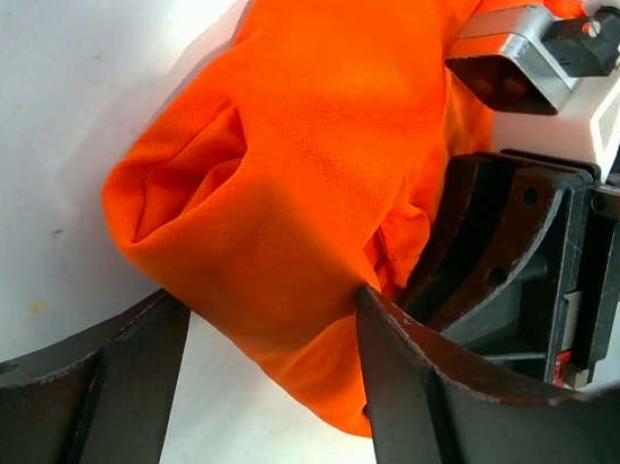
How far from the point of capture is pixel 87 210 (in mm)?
125

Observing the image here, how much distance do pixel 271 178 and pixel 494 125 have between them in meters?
0.143

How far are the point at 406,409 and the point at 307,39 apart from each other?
0.117 m

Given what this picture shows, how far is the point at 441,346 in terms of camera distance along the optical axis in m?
0.094

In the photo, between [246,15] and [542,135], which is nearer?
[246,15]

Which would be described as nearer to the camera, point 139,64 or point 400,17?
point 139,64

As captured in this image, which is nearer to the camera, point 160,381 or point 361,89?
point 160,381

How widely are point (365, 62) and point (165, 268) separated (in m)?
0.099

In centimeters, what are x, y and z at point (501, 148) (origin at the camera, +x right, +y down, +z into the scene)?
(9.1, -4.0, 21.6)

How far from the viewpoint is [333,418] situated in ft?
0.558

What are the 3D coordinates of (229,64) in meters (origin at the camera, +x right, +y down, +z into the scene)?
(-0.024, -0.050, 0.132)

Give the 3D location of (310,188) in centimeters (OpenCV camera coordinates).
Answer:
(0.0, -1.3, 13.5)

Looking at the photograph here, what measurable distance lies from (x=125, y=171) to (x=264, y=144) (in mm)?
39

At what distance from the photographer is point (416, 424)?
81 mm

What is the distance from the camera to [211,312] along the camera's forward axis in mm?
135

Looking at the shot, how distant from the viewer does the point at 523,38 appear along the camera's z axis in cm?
16.5

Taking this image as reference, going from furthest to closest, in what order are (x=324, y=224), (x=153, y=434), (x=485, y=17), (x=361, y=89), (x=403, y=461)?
(x=485, y=17) → (x=361, y=89) → (x=324, y=224) → (x=153, y=434) → (x=403, y=461)

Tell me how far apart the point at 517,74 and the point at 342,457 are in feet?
0.680

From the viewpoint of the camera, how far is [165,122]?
124 mm

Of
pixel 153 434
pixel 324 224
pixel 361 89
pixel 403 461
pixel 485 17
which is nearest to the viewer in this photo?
pixel 403 461

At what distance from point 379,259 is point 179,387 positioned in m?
0.096

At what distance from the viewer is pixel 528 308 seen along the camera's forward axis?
18.6 centimetres

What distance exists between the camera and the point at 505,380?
2.96 inches
